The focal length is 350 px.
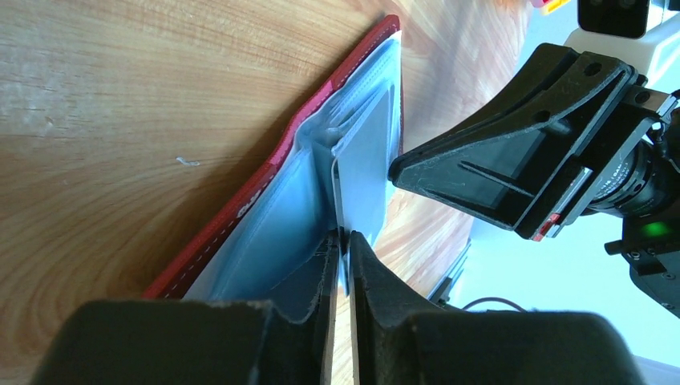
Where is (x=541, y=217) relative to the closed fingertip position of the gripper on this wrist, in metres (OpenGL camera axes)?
(0.110, 0.005, -0.041)

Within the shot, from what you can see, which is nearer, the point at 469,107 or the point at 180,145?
the point at 180,145

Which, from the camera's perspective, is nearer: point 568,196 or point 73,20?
point 73,20

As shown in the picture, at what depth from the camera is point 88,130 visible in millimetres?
69

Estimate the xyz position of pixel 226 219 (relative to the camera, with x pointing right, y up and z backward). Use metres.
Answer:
(-0.035, -0.007, -0.100)

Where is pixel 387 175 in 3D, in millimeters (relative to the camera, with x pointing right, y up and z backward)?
(22, 11, -187)

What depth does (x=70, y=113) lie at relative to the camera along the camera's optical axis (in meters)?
0.065

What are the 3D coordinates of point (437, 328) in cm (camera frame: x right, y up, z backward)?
(0.8, -1.2, -3.2)

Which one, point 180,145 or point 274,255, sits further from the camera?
point 274,255

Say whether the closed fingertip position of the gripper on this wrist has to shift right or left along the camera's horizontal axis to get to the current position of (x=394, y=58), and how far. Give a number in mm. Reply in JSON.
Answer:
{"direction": "right", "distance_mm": 24}

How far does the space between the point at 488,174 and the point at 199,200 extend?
0.150 meters

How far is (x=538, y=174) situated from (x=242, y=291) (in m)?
0.165

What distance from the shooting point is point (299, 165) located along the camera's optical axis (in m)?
0.123

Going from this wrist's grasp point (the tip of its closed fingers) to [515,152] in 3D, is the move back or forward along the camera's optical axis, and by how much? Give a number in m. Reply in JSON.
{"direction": "forward", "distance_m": 0.039}

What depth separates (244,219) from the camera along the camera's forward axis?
108 millimetres

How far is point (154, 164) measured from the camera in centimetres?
8.3

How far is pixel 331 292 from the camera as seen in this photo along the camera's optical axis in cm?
8.9

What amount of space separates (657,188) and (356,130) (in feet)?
0.705

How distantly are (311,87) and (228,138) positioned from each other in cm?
4.2

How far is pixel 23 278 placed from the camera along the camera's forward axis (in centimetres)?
6.6

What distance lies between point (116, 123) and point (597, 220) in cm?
76.7

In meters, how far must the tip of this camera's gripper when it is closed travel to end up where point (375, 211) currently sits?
0.040

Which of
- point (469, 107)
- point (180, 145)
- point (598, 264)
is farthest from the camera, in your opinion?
point (598, 264)

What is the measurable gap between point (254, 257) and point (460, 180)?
12.2cm

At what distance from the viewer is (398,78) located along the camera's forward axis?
0.172m

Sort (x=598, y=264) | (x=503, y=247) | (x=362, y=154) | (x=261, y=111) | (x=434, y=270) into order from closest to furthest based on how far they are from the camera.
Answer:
(x=261, y=111), (x=362, y=154), (x=434, y=270), (x=598, y=264), (x=503, y=247)

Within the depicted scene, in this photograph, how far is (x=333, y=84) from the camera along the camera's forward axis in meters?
0.132
